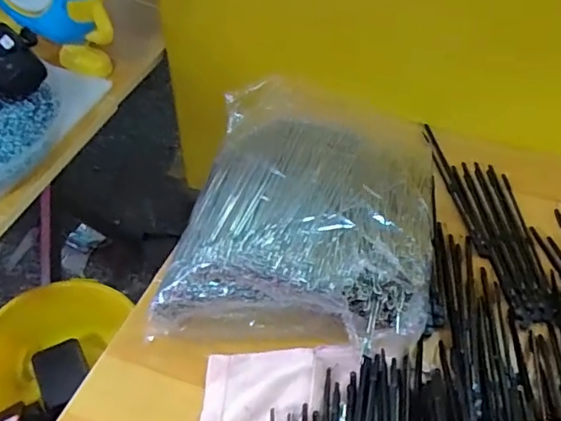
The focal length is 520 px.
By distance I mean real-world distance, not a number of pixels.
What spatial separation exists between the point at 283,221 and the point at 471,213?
203mm

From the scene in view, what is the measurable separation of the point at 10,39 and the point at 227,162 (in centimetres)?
26.3

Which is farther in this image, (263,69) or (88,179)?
(88,179)

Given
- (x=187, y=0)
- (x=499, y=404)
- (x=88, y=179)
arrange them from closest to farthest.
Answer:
1. (x=499, y=404)
2. (x=187, y=0)
3. (x=88, y=179)

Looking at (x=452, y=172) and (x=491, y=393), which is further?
(x=452, y=172)

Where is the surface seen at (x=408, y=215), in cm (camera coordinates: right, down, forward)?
(10.5, 0.4, 42.8)

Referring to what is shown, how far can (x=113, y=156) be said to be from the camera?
3.890 feet

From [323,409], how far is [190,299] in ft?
0.399

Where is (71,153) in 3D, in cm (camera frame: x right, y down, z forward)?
(-21.9, -5.9, 54.3)

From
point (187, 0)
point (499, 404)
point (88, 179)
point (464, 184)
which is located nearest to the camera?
point (499, 404)

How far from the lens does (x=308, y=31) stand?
22.42 inches

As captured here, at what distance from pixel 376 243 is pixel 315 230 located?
46 mm

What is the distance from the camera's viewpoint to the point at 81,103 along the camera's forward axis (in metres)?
0.556

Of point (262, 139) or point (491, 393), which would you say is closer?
point (491, 393)

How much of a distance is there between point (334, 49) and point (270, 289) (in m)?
0.319

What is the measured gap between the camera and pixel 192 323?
0.392 meters

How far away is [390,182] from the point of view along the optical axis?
446 millimetres

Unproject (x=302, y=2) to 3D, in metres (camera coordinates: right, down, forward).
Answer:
(0.024, -0.222, 0.556)

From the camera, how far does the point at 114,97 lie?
1.961ft

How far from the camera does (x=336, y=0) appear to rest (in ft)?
1.826

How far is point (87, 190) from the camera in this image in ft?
3.752

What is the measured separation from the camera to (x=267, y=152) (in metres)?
0.445

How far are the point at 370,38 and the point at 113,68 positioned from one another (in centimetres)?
30.8
